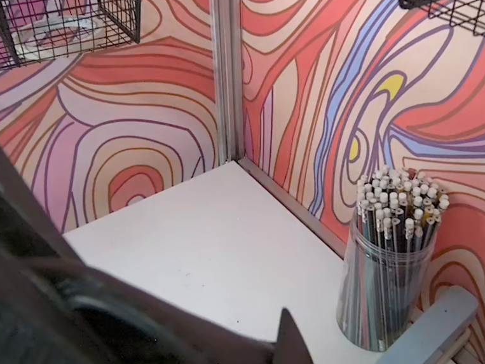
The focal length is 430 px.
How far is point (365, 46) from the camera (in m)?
0.499
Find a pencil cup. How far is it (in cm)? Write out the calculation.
Position in the image: (384, 274)
Opposite edges: (341, 284), (416, 298)
Apparent span = sqrt((416 - 341)^2 + (298 - 284)^2) = 76 px
True span ≈ 7.9 cm
Distance = focal length * true span / apparent span = 430 * 7.9 / 76 = 44.7 cm
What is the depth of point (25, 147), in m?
0.591
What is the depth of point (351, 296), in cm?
47.1
